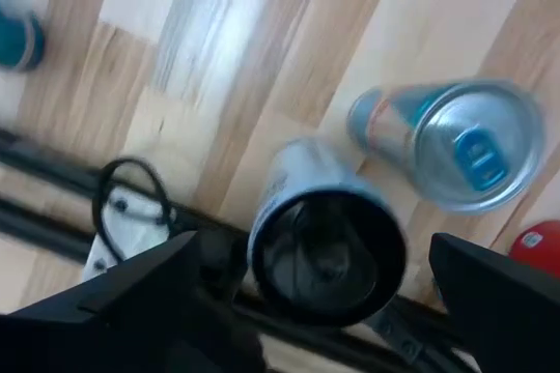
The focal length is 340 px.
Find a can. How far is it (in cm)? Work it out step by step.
Pixel: (457, 131)
Edges: (442, 84), (452, 211)
Span in the image = sqrt((452 - 442)**2 + (211 - 84)**2) = 127 px
Actual span ~ 5.0 cm
Depth = focal length * actual span / span in the image = 340 * 5.0 / 127 = 13.4 cm
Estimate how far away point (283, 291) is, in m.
0.124
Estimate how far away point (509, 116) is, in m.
0.124
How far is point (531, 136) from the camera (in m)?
0.125
